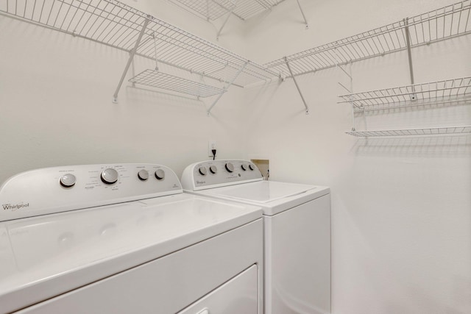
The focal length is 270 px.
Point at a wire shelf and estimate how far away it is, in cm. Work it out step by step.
Pixel: (175, 84)
Opposite edges: (132, 77), (224, 92)
Size in pixels = sqrt((224 - 132)^2 + (92 - 77)^2) = 93 px
Real size: about 43.4 cm
Distance from the camera = focal length * real size / size in pixels = 270 * 43.4 / 93 = 126.0 cm
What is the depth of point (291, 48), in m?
1.450
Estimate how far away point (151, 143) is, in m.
1.216
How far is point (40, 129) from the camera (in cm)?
94.0
